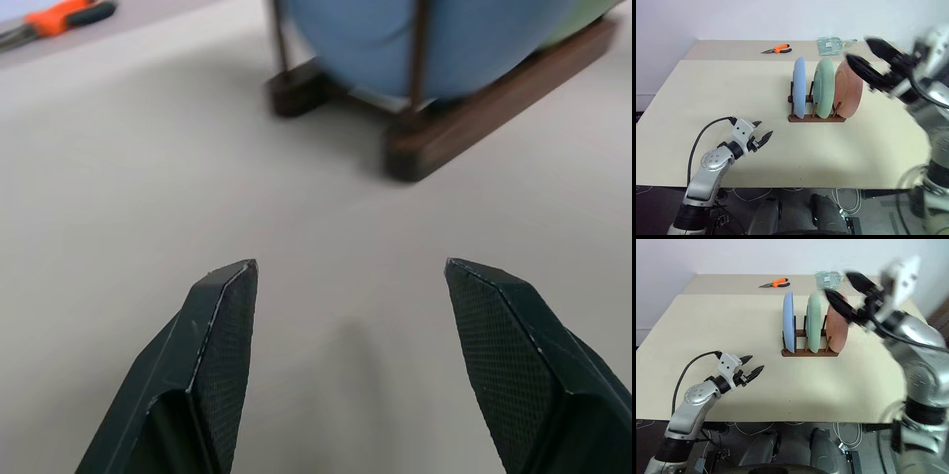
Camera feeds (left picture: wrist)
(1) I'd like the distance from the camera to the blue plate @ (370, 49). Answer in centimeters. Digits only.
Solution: 16.5
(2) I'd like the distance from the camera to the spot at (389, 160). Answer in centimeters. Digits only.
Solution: 17.8
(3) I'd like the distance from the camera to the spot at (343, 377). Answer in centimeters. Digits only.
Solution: 11.2
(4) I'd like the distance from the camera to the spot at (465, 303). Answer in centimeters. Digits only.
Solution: 9.1
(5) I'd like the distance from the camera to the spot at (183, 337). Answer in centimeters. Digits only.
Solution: 6.7
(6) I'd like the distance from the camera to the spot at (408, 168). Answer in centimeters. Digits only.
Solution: 17.5
